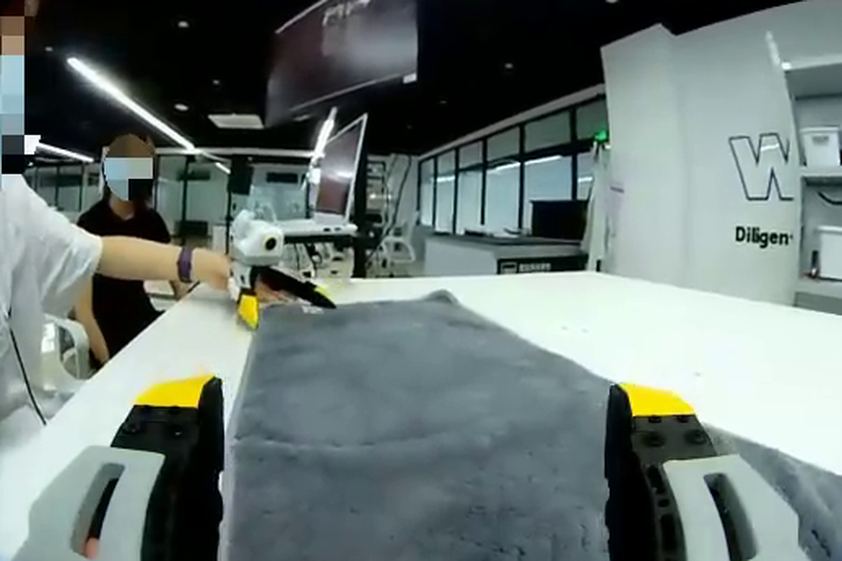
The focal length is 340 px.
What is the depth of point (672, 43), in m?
1.862
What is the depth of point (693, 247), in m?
1.845
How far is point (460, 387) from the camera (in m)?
0.289
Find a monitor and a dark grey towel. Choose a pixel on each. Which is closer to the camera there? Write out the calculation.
Monitor: pixel (343, 153), depth ≈ 82.0 cm
Dark grey towel: pixel (415, 459), depth ≈ 18.2 cm
Comparison: 18.2 < 82.0
Answer: dark grey towel
